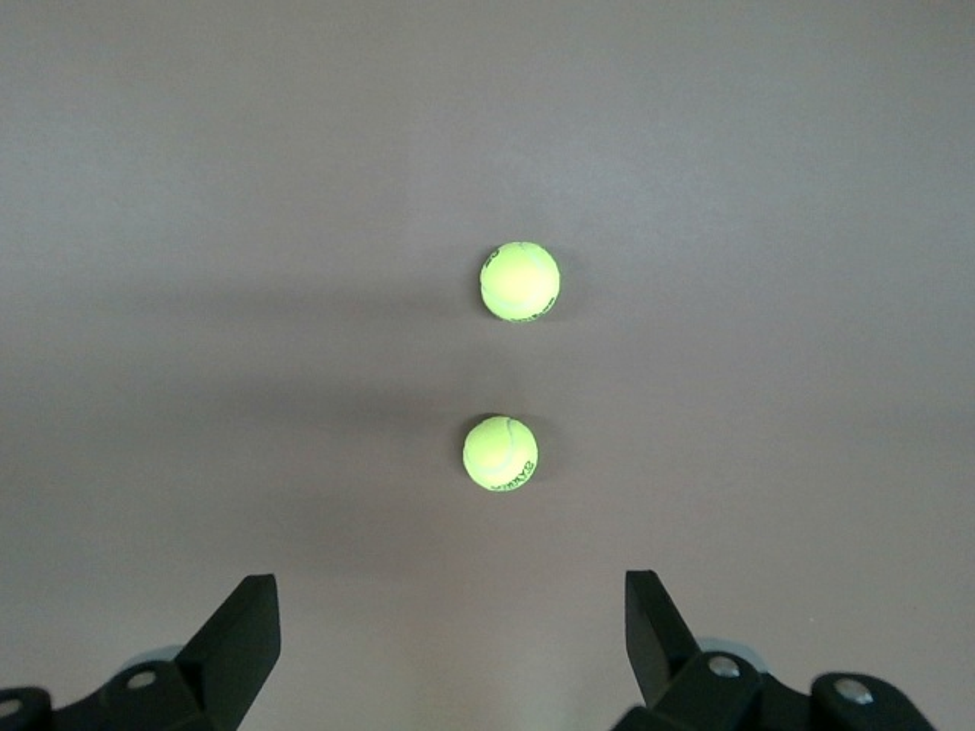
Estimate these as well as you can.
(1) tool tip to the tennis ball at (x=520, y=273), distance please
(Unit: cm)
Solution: That's about 34.4 cm.
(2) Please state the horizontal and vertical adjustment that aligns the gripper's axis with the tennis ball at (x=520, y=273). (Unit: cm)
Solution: The gripper should go 3.7 cm to the right and 9.9 cm up.
